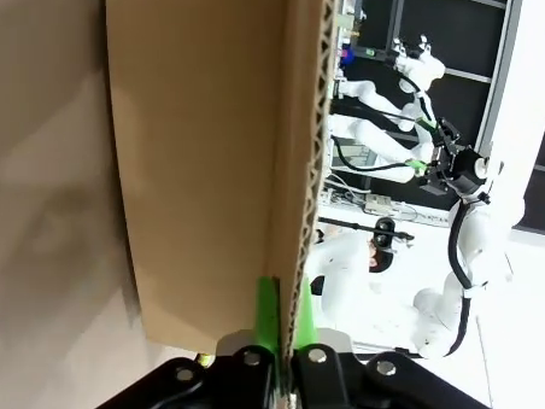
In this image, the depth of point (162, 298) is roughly 32 cm.
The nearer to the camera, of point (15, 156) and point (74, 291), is point (15, 156).
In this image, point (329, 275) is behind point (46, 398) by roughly 88 cm.
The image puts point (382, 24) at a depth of 441 cm.
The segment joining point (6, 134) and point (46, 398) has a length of 16 cm.
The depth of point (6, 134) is 17 cm.
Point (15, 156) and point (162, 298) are 18 cm apart.
